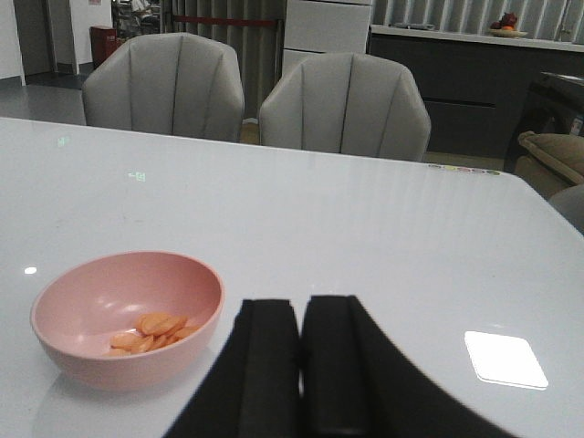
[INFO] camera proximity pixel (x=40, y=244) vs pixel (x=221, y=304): pixel (x=221, y=304)
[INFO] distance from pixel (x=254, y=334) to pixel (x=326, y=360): 18 millimeters
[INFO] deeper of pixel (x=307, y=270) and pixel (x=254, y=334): pixel (x=307, y=270)
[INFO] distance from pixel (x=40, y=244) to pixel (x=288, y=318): 487 millimeters
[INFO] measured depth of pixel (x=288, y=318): 107 millimeters
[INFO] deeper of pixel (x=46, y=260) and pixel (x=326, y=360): pixel (x=46, y=260)
